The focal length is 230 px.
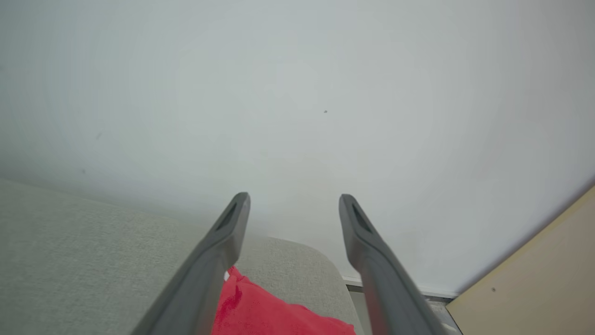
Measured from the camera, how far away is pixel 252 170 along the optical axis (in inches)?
18.26

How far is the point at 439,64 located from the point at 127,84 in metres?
0.53

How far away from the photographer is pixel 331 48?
0.37m

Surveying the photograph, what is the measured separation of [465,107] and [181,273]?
54.7 cm

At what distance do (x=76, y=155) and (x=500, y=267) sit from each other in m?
1.19

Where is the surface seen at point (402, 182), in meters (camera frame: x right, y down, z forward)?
(0.235, -0.007, 0.513)

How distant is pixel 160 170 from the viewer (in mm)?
446

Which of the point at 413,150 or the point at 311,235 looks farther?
the point at 311,235

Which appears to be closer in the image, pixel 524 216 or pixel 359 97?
pixel 359 97

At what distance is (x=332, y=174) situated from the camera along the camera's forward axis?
48.6 centimetres

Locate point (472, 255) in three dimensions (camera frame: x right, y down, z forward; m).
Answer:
(0.524, 0.209, 0.673)

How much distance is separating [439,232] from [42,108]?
886 mm

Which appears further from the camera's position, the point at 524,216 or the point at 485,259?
the point at 485,259

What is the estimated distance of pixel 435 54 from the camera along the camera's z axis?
38.9 cm

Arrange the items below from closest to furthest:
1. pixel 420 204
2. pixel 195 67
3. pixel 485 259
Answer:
pixel 195 67 → pixel 420 204 → pixel 485 259

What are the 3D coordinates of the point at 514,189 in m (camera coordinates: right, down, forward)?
(0.538, 0.010, 0.553)

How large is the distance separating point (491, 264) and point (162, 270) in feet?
2.93

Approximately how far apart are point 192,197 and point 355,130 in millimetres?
361

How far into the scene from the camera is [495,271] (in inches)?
29.62

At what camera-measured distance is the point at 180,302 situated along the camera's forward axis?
0.06 m

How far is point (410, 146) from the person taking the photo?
1.542 ft

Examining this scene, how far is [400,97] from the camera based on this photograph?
0.42m

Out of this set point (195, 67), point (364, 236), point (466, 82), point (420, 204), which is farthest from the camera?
point (420, 204)
